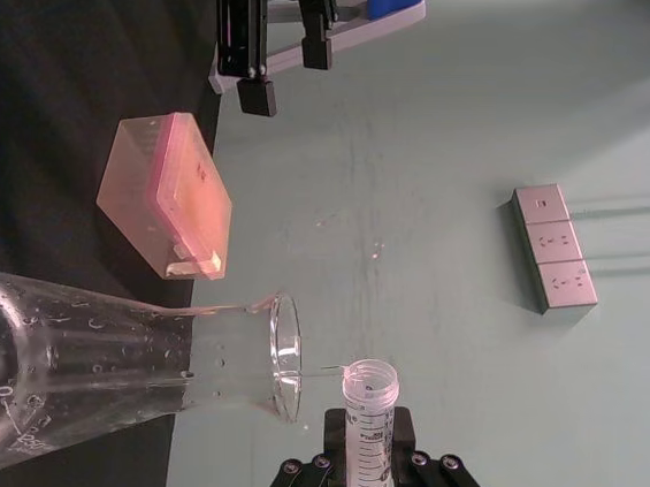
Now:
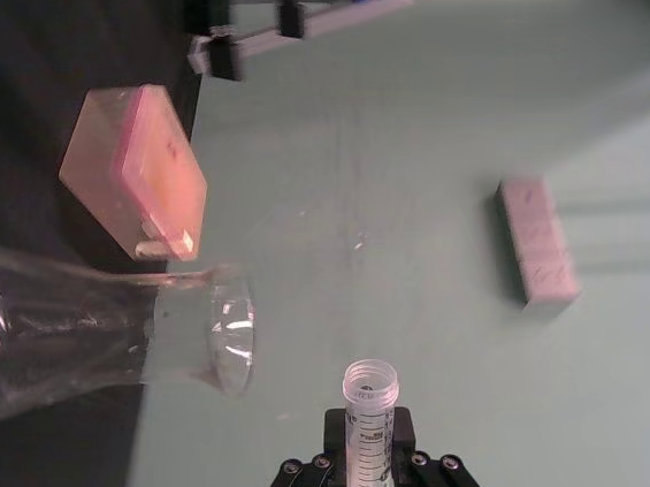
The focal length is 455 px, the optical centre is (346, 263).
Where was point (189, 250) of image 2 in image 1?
[217, 269]
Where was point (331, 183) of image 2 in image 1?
[347, 195]
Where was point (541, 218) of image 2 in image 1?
[557, 225]
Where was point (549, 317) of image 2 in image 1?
[567, 325]
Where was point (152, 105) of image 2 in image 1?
[182, 132]
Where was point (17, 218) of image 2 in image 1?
[61, 246]
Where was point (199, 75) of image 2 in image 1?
[219, 95]
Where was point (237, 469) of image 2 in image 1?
[260, 479]
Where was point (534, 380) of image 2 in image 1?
[554, 389]
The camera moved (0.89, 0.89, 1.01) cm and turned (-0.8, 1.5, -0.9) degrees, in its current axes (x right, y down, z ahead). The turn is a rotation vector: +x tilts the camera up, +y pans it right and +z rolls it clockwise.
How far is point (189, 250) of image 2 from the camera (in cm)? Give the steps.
Match in image 1: (217, 269)
Lens distortion: small
With the camera's turn undone = (217, 269) rotated by (0.8, -1.5, 0.9) degrees = (204, 261)
Parallax in x = 204 − 189 = 15 px
Pixels from centre = 204 − 346 = -142 px
Depth = (focal length × move right − pixels from centre × move ahead) / parallax = (455 × 0.89 − (-142) × 1.01) / 15 = (404.95 − (-143.42)) / 15 = 548.37 / 15 = 36.6 cm
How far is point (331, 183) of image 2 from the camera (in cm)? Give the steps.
Match in image 1: (347, 195)
Lens distortion: small
With the camera's turn undone = (347, 195) rotated by (0.8, -1.5, 0.9) degrees = (336, 188)
Parallax in x = 336 − 331 = 5 px, too small to triangulate
Estimated depth ≈ 95.6 cm
